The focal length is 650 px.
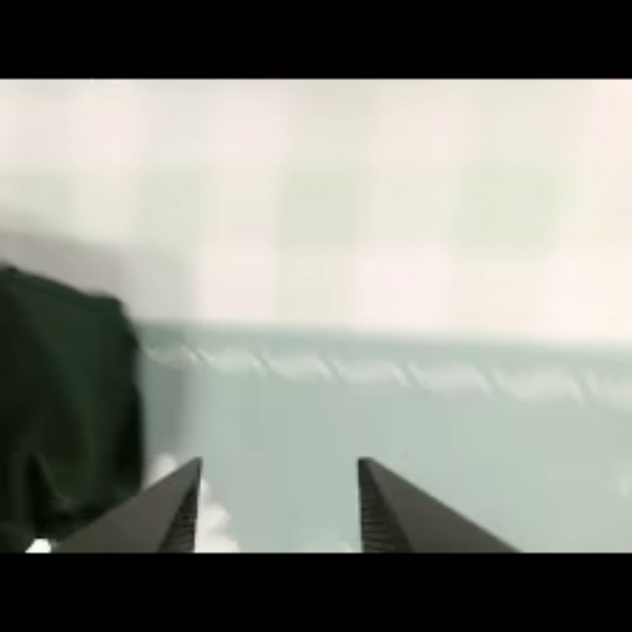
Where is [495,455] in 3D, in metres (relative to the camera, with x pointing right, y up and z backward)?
(0.097, -0.046, -0.285)

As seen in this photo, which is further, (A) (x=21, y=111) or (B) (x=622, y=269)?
(A) (x=21, y=111)

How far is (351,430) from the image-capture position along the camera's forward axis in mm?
309

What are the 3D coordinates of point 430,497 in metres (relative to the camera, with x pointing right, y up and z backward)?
(0.039, -0.037, -0.161)

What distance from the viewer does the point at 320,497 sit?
0.324 m

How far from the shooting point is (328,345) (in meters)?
0.306

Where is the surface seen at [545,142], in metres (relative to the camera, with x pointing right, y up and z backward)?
(0.107, 0.082, -0.255)

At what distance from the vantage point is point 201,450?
0.347 metres

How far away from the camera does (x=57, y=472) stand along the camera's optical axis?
0.352 metres

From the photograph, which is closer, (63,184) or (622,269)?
(622,269)

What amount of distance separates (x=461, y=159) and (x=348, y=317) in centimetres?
8.3

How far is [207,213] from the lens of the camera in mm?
319

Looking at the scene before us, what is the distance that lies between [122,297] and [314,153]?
0.130 meters

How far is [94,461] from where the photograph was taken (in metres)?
0.345

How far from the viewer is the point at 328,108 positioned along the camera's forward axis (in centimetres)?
28.7

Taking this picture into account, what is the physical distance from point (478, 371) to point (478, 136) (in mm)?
98

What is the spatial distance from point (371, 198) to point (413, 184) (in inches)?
0.76

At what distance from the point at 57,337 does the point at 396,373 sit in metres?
0.173

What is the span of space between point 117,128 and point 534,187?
0.202 meters

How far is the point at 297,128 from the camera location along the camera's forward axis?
0.962 feet
